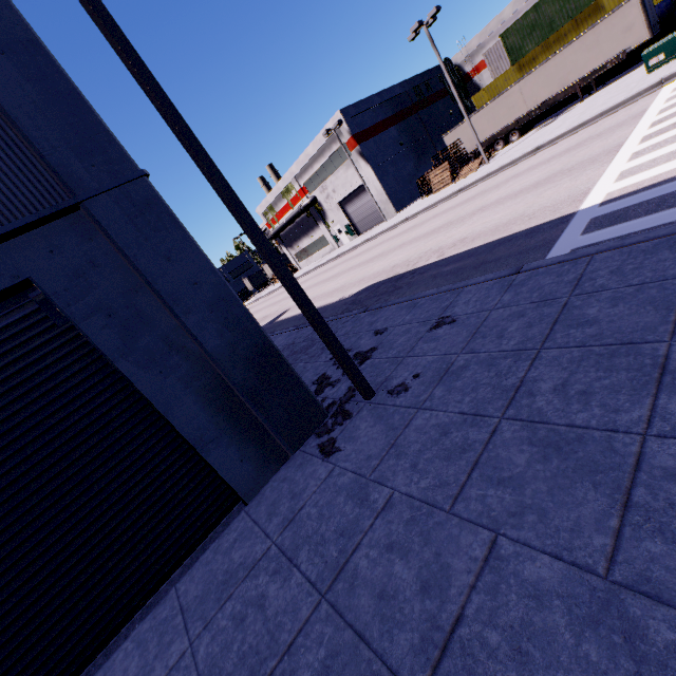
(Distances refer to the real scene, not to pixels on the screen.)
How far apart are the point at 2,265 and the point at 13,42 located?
9.35 feet

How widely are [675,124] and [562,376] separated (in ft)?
35.8

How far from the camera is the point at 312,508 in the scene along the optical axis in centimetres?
441

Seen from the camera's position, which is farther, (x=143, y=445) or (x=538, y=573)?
(x=143, y=445)

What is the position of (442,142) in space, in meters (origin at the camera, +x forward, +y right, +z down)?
(40.03, 12.32, -23.21)

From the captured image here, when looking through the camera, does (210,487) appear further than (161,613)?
Yes

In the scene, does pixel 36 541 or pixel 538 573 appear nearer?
pixel 538 573

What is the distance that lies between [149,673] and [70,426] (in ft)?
10.2

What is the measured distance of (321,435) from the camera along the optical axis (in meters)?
5.86

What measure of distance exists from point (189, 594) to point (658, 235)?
8.25 meters

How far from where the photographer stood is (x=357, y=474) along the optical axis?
14.6 feet

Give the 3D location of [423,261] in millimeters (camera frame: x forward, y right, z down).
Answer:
(13055, 3284, -2958)

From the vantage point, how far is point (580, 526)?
2508 mm

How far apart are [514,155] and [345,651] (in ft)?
80.7

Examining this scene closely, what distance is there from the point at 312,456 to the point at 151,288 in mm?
3541

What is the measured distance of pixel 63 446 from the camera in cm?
463

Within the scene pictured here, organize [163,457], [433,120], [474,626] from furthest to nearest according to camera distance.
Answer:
1. [433,120]
2. [163,457]
3. [474,626]

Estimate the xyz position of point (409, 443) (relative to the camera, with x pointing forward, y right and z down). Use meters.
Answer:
(4.38, 0.92, 1.36)

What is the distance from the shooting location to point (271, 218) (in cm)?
4975

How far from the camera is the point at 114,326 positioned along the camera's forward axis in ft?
15.7

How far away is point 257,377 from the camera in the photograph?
5.62 m

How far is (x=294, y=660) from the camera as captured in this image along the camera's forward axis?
9.55 feet

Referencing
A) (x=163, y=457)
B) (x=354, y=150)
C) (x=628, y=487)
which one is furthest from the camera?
(x=354, y=150)
